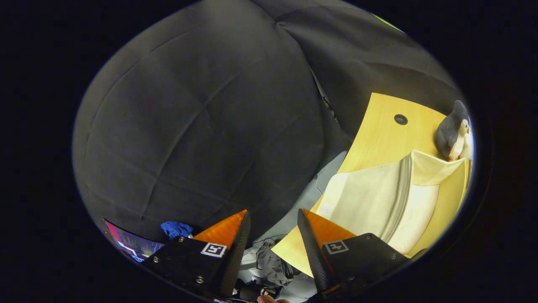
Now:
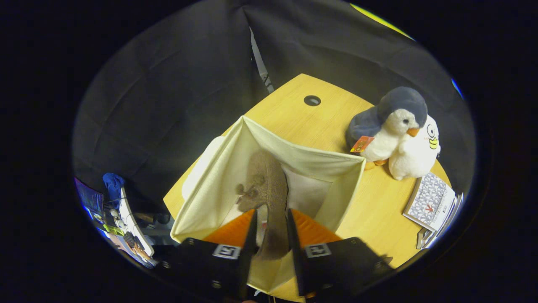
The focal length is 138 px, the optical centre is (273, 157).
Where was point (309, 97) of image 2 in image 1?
[396, 116]
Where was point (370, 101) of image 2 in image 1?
[428, 108]
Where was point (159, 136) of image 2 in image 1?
[237, 179]
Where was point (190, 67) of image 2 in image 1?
[260, 98]
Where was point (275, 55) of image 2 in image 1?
[335, 77]
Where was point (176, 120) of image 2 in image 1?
[255, 161]
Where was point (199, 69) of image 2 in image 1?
[270, 99]
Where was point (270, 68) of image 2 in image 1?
[330, 90]
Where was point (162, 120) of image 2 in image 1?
[239, 161]
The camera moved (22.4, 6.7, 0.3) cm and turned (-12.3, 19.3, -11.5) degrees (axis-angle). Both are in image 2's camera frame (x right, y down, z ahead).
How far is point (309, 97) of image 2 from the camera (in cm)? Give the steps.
Match in image 1: (396, 116)
Lens distortion: too large to triangulate
Depth ≈ 42.0 cm
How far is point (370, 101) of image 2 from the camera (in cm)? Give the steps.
Match in image 1: (428, 108)
Lens distortion: too large to triangulate
Depth ≈ 38.7 cm
